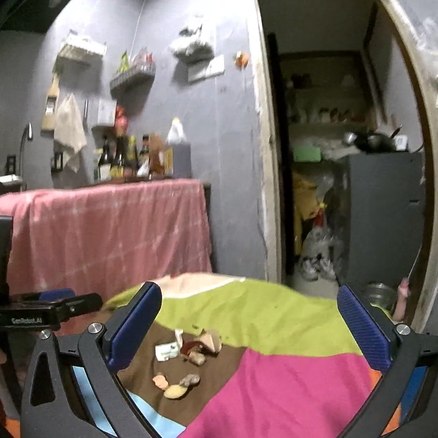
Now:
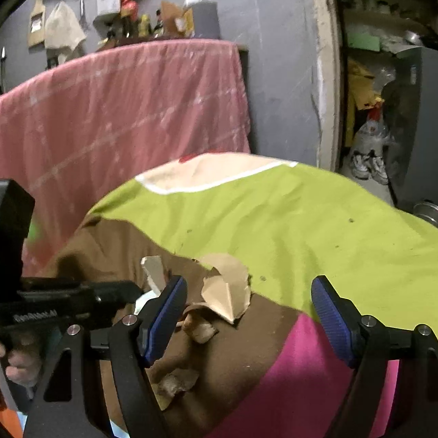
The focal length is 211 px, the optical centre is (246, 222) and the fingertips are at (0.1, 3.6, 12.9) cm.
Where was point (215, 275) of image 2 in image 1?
[203, 333]
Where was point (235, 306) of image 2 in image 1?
[214, 346]
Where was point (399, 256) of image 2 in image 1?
[305, 319]
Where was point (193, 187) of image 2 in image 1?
[180, 294]
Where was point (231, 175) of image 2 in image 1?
[204, 288]
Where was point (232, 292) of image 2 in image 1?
[213, 340]
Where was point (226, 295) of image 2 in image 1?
[210, 341]
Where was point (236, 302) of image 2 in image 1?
[215, 345]
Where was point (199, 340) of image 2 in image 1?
[198, 363]
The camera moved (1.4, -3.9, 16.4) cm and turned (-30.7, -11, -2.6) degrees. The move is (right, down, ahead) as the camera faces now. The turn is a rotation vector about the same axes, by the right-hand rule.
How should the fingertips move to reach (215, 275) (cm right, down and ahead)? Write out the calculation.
In image 1: (203, 333)
Lens distortion: too large to triangulate
Estimated depth ≈ 13.8 cm
Right of the camera ≈ -2.1 cm
Down from the camera ≈ 3.6 cm
From the fingertips = (right, down, depth) - fingertips = (-2.1, 3.6, 13.8) - (0.1, 3.6, 12.9) = (-2.2, 0.0, 0.9) cm
If I closed now, would that point be between the fingertips? maybe
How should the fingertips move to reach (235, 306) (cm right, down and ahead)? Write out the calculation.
In image 1: (214, 346)
Lens distortion: too large to triangulate
Estimated depth ≈ 12.9 cm
Right of the camera ≈ -0.7 cm
Down from the camera ≈ 5.4 cm
From the fingertips = (right, down, depth) - fingertips = (-0.7, 5.4, 12.9) - (0.1, 3.6, 12.9) = (-0.8, 1.8, 0.0) cm
If I closed now, would that point be between the fingertips? maybe
